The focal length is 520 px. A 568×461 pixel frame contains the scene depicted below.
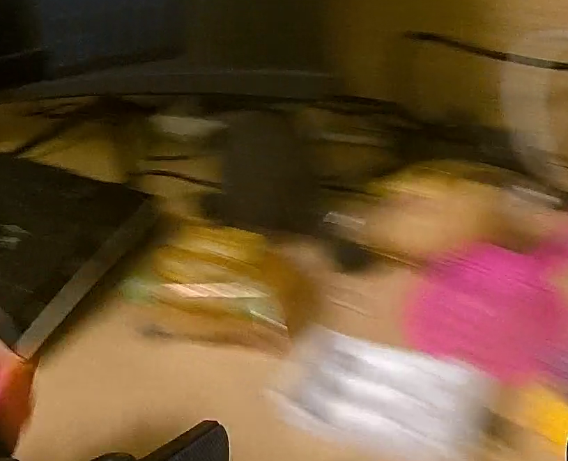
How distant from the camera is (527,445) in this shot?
0.579 feet

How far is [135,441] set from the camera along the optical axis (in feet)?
0.719

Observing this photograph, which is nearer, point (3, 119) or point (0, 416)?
point (0, 416)

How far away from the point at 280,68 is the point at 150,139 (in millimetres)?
272

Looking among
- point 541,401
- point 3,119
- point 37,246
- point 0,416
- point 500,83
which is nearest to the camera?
point 0,416

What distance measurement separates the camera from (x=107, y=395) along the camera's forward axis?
9.72 inches

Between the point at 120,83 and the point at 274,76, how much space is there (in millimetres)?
174

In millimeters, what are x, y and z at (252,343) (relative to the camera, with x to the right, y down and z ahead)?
(-17, 56, 258)

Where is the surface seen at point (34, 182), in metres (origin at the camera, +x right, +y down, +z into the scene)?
(-0.207, -0.045, 0.392)

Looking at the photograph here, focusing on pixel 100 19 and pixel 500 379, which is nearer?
pixel 500 379

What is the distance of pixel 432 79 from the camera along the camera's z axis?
39.6 cm

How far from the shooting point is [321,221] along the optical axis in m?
0.314

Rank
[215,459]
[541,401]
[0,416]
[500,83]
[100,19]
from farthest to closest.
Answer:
[100,19], [500,83], [541,401], [0,416], [215,459]

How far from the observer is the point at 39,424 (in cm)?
23.8

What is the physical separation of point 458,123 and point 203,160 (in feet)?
0.732

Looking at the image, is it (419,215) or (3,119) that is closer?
(419,215)

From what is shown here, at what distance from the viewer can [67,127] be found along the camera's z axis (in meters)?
0.597

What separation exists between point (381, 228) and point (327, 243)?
0.134 feet

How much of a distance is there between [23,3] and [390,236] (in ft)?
1.573

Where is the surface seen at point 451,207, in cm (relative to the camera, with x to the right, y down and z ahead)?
(8.2, -1.2, 24.7)

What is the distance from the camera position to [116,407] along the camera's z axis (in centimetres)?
23.9

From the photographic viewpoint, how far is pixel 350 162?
40.1cm

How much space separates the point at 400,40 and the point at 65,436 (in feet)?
1.200
